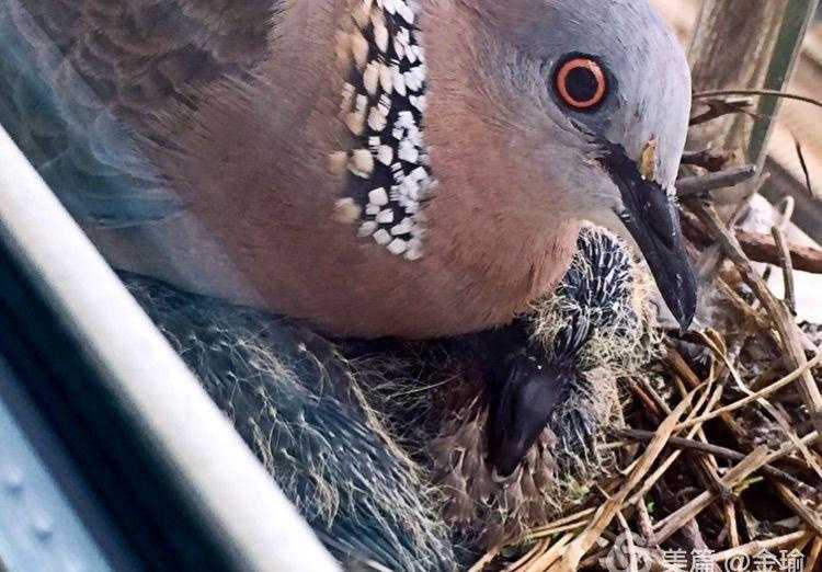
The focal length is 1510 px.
the baby bird seen at (425, 413) range from camera: 7.6 inches
